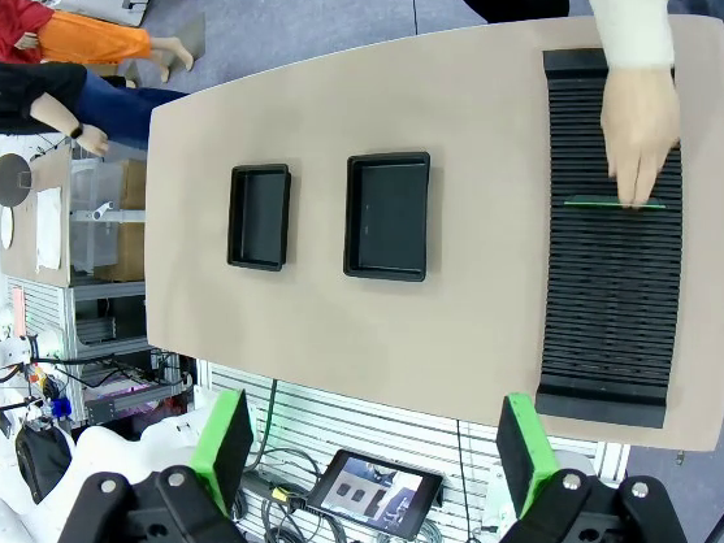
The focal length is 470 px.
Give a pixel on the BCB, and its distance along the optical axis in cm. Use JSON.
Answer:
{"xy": [607, 204], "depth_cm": 52.9}

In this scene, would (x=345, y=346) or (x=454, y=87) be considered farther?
(x=345, y=346)

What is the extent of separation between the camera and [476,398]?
661 millimetres

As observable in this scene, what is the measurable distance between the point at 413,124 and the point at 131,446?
854mm

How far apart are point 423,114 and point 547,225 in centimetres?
25.3

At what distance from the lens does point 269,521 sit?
1.080 m

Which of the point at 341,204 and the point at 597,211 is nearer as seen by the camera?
the point at 597,211

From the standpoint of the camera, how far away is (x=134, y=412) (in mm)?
2621

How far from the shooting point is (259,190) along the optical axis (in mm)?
859

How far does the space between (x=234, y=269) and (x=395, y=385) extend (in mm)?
401

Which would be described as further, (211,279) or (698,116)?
(211,279)

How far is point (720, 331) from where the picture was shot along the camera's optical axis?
0.473 meters

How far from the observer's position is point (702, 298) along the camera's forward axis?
1.593 ft

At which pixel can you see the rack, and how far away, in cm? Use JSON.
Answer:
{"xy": [610, 273], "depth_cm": 53.5}

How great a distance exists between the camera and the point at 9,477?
2207 mm

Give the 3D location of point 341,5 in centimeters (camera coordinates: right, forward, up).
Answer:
(-9.0, 174.3, 112.2)

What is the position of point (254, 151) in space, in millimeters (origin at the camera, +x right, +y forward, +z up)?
(-209, 865, 233)

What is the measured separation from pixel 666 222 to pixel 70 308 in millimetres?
2036

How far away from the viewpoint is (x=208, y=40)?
2.176 m
